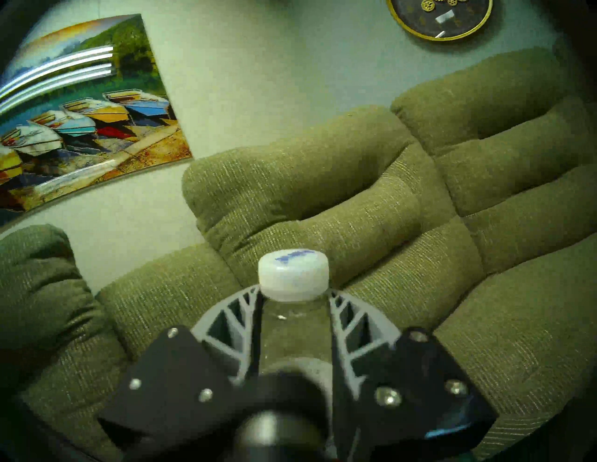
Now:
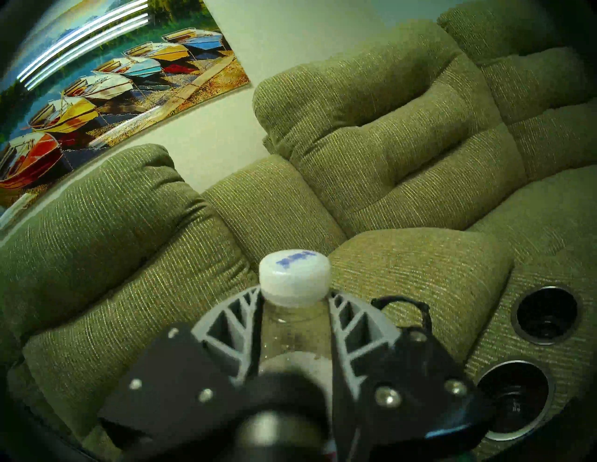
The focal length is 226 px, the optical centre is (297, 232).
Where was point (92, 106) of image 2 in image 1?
[19, 161]
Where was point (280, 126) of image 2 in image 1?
[209, 216]
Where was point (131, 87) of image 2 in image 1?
[59, 145]
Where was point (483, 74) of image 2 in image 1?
[437, 164]
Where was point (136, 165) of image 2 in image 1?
[20, 257]
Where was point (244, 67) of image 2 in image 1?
[188, 140]
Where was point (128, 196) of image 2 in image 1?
[7, 297]
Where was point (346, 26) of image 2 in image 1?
[300, 110]
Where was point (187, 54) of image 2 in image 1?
[126, 117]
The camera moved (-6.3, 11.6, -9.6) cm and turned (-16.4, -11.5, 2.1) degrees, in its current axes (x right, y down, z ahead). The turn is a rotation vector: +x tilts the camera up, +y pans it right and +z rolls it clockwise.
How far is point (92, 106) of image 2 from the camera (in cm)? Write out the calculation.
Same point in image 1: (19, 161)
Lens distortion: too large to triangulate
Depth: about 65.9 cm
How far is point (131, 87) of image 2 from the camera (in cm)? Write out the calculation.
Same point in image 1: (59, 145)
Lens distortion: too large to triangulate
Depth: about 71.5 cm
